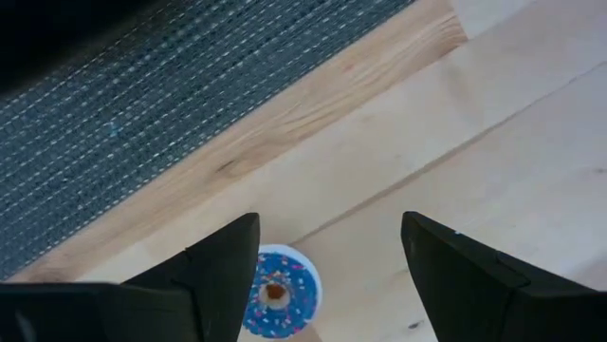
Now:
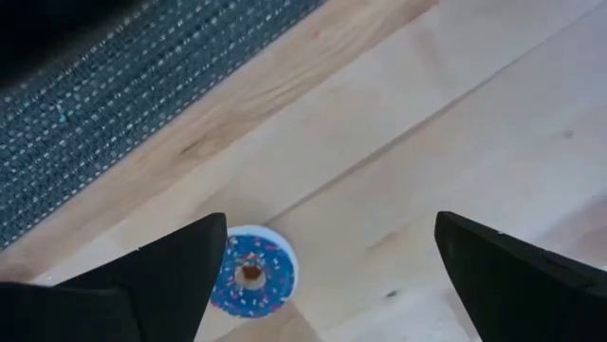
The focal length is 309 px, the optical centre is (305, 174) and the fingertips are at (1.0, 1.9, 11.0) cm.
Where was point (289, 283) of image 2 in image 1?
[312, 305]
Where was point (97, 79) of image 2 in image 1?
[148, 100]
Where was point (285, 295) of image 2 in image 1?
[307, 317]
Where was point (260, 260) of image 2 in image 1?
[285, 279]
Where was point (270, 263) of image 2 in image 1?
[295, 283]
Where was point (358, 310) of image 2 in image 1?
[379, 339]
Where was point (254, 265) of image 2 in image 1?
[279, 284]
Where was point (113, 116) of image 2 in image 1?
[158, 134]
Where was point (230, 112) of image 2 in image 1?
[266, 135]
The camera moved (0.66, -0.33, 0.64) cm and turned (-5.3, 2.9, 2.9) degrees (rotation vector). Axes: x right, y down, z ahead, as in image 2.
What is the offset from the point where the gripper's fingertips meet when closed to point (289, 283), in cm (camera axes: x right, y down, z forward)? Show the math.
Match in image 1: (312, 305)
Lens distortion: small
With the camera's turn undone = (312, 305) rotated by (5.3, -2.9, -2.9) degrees = (302, 272)
Shift in x = 302 − 289 = 13 px
Pixels from centre = 302 − 305 = -3 px
Depth = (focal length × move right − pixels from centre × move ahead) / shift = (309 × 0.66 − (-3) × 0.64) / 13 = (203.94 − (-1.92)) / 13 = 205.86 / 13 = 15.8 cm
Right of the camera = (x − centre x) × depth / focal length = (289 − 305) × 15.8 / 309 = -0.8 cm
Down from the camera = (y − centre y) × depth / focal length = (283 − 174) × 15.8 / 309 = 5.6 cm
Offset = (right, down, depth) − fingertips = (-0.8, 5.6, 15.8) − (1.0, 1.9, 11.0) = (-1.8, 3.7, 4.8) cm
Between the fingers? no
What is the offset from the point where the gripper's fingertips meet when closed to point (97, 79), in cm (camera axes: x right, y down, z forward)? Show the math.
Match in image 1: (148, 100)
Lens distortion: small
With the camera's turn undone = (148, 100) rotated by (5.3, -2.9, -2.9) degrees = (119, 75)
Shift in x = 119 − 97 = 22 px
Pixels from centre = 119 − 305 = -186 px
Depth = (focal length × move right − pixels from centre × move ahead) / shift = (309 × 0.66 − (-186) × 0.64) / 22 = (203.94 − (-119.04)) / 22 = 322.98 / 22 = 14.7 cm
Right of the camera ≈ -10.1 cm
Down from the camera ≈ -4.6 cm
Offset = (right, down, depth) − fingertips = (-10.1, -4.6, 14.7) − (1.0, 1.9, 11.0) = (-11.1, -6.5, 3.7) cm
Between the fingers? no
